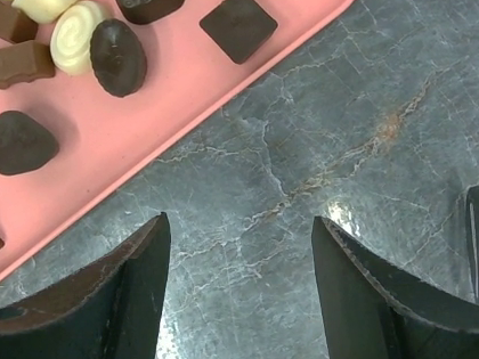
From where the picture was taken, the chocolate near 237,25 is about 0.208 m away.
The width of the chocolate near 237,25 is 0.027 m.
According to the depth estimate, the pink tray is 0.230 m from the camera.
